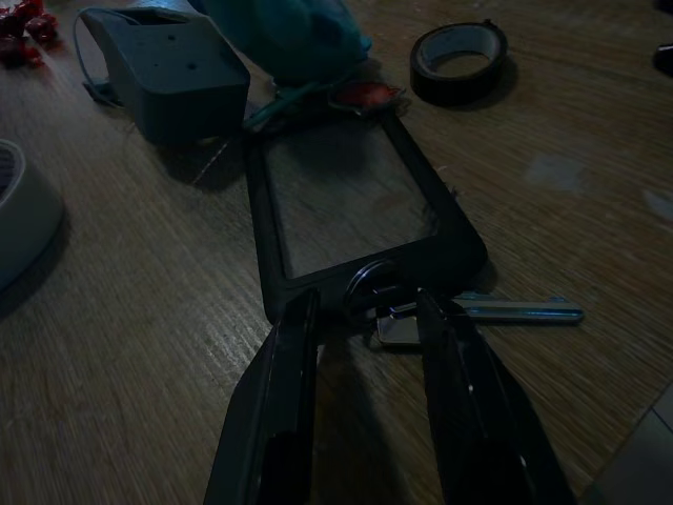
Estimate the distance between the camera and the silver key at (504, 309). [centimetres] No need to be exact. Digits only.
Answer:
12
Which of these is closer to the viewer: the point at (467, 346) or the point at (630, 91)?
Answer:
point at (467, 346)
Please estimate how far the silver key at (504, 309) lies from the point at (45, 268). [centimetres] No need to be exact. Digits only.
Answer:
17
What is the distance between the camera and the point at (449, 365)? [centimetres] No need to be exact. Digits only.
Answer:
8
